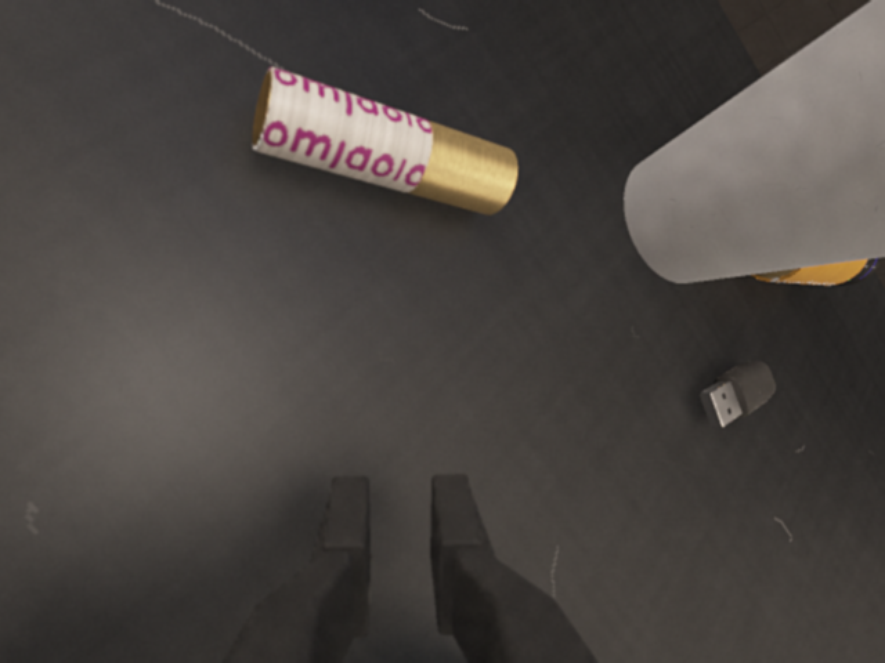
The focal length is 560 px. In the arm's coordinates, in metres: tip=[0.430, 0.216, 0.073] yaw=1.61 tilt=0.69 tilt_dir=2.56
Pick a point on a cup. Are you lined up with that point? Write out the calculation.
Cup: at (830, 154)
Spot straight below the gripper: (371, 509)
Offset right in the picture ~ 0.089 m
Offset up in the picture ~ 0.080 m
Picture right, in the arm's axes = (cos(yaw), sin(yaw)) = (cos(1.61), sin(1.61)) = (-0.039, 0.999)
Picture up, in the arm's axes = (-sin(yaw), cos(yaw)) = (-0.999, -0.039)
Move = offset right * picture right + offset up * picture up = 0.089 * (-0.039, 0.999) + 0.080 * (-0.999, -0.039) = (-0.083, 0.086) m
Goal = tip + move = (0.430, 0.216) + (-0.083, 0.086) = (0.347, 0.302) m
Length of the move = sqrt((-0.083)**2 + 0.086**2) = 0.120 m
Lined up (within 0.02 m)? 0.120 >= 0.02, so no
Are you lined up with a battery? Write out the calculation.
Battery: at (379, 144)
Spot straight below the gripper: (371, 509)
Offset right in the picture ~ -0.005 m
Offset up in the picture ~ 0.083 m
Picture right, in the arm's axes = (cos(yaw), sin(yaw)) = (cos(1.61), sin(1.61)) = (-0.039, 0.999)
Picture up, in the arm's axes = (-sin(yaw), cos(yaw)) = (-0.999, -0.039)
Move = offset right * picture right + offset up * picture up = -0.005 * (-0.039, 0.999) + 0.083 * (-0.999, -0.039) = (-0.083, -0.008) m
Goal = tip + move = (0.430, 0.216) + (-0.083, -0.008) = (0.347, 0.208) m
Length of the move = sqrt((-0.083)**2 + (-0.008)**2) = 0.083 m
Lined up (within 0.02 m)? 0.083 >= 0.02, so no
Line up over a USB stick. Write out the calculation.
USB stick: at (737, 392)
Spot straight below the gripper: (371, 509)
Offset right in the picture ~ 0.131 m
Offset up in the picture ~ 0.029 m
Picture right, in the arm's axes = (cos(yaw), sin(yaw)) = (cos(1.61), sin(1.61)) = (-0.039, 0.999)
Picture up, in the arm's axes = (-sin(yaw), cos(yaw)) = (-0.999, -0.039)
Move = offset right * picture right + offset up * picture up = 0.131 * (-0.039, 0.999) + 0.029 * (-0.999, -0.039) = (-0.034, 0.130) m
Goal = tip + move = (0.430, 0.216) + (-0.034, 0.130) = (0.396, 0.346) m
Length of the move = sqrt((-0.034)**2 + 0.130**2) = 0.134 m
Lined up already (within 0.02 m)? 0.134 >= 0.02, so no
